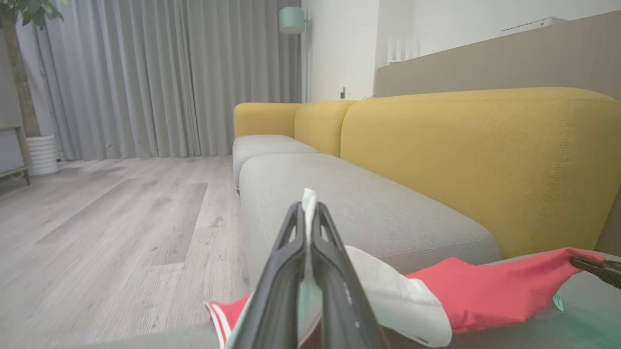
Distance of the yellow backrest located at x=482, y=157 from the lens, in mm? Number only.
683
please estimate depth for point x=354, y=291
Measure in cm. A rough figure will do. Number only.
6
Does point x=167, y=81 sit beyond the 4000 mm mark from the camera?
nope
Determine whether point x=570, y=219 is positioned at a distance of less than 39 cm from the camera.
nope
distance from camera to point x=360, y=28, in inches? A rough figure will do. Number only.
76
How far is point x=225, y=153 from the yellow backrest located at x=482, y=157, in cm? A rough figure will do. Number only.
320
